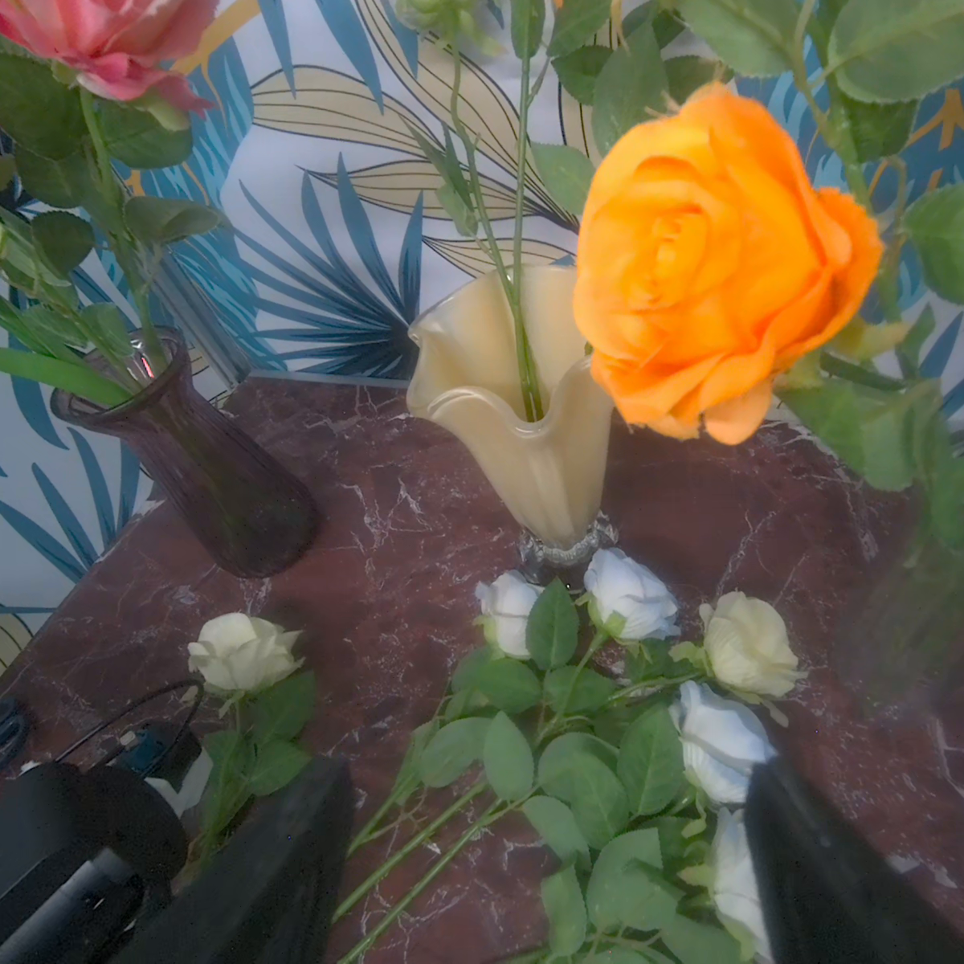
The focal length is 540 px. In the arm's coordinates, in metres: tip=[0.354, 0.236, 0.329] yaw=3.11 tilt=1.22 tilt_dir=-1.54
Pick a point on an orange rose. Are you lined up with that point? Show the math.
Orange rose: at (726, 259)
Spot straight below the gripper: (629, 944)
Gap right in the image: about 0.043 m
Gap up in the image: about 0.073 m
Image right, in the arm's axes = (cos(yaw), sin(yaw)) = (cos(3.11), sin(3.11)) = (-1.000, 0.032)
Image up, in the arm's axes = (-sin(yaw), cos(yaw)) = (-0.032, -1.000)
Move = gap right * image right + gap up * image up = 0.043 * (-1.000, 0.032) + 0.073 * (-0.032, -1.000) = (-0.045, -0.072) m
New position = tip + move = (0.354, 0.236) + (-0.045, -0.072) = (0.309, 0.164) m
Distance to move = sqrt((-0.045)^2 + (-0.072)^2) = 0.085 m
Lined up (within 0.02 m)? 0.085 >= 0.02, so no
